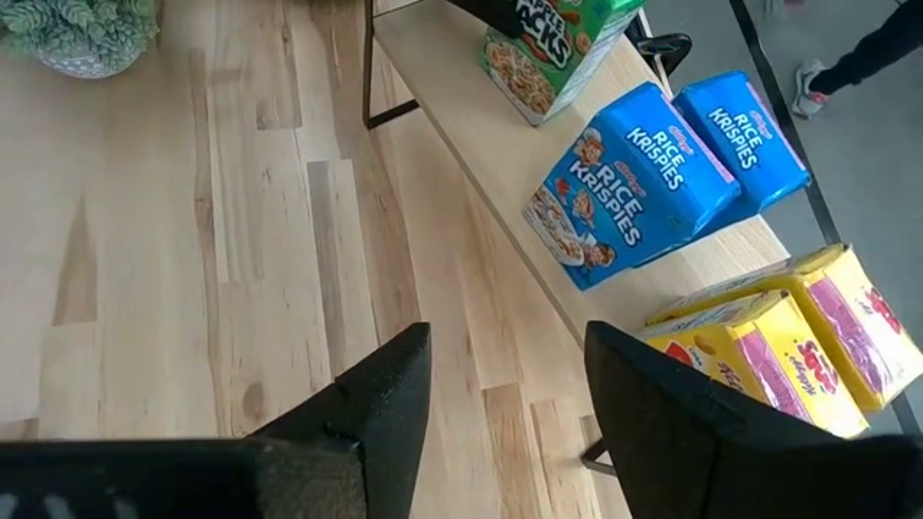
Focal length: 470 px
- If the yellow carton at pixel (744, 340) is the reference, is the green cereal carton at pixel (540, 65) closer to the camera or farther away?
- farther
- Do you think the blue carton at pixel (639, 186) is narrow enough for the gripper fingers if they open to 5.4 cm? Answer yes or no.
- no
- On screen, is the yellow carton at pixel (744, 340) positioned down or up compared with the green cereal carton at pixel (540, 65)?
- down
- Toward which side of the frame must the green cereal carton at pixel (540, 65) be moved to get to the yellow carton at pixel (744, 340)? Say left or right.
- right
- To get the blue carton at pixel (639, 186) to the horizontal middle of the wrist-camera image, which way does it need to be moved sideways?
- left
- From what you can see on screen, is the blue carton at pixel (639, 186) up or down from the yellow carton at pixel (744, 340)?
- up
